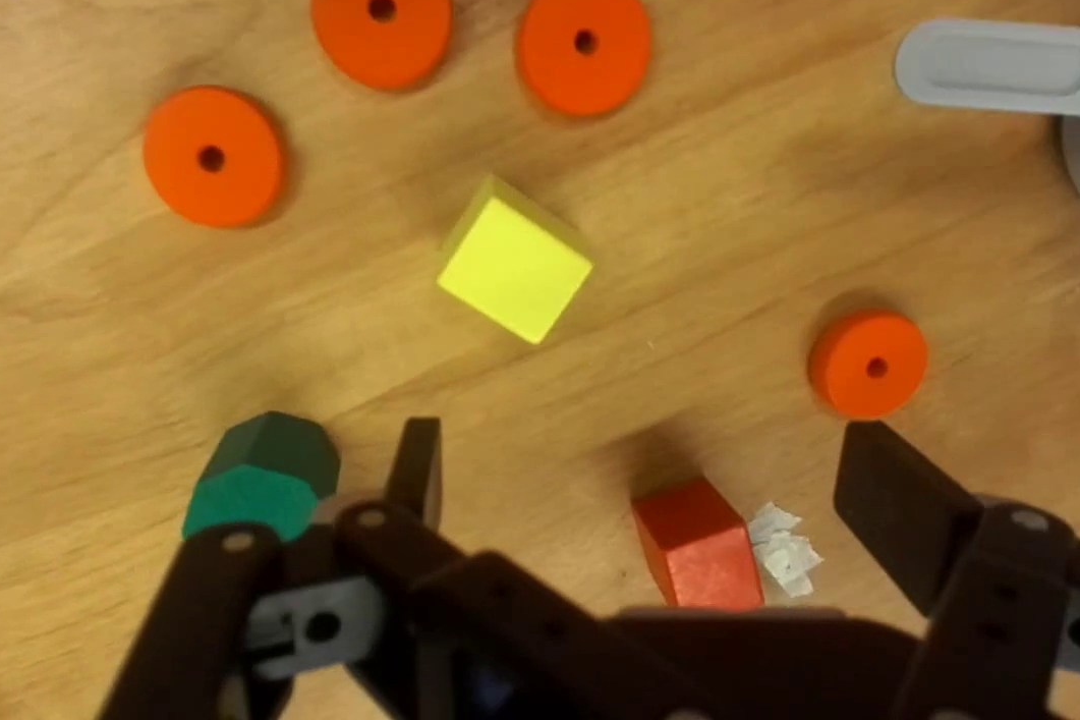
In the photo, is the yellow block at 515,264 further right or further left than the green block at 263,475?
right
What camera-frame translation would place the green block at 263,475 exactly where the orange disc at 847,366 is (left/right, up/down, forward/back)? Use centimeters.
right by 17.6cm, up by 2.8cm, forward by 4.6cm
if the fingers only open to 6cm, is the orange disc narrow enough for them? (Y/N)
Y
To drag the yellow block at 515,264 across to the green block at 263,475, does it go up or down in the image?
down
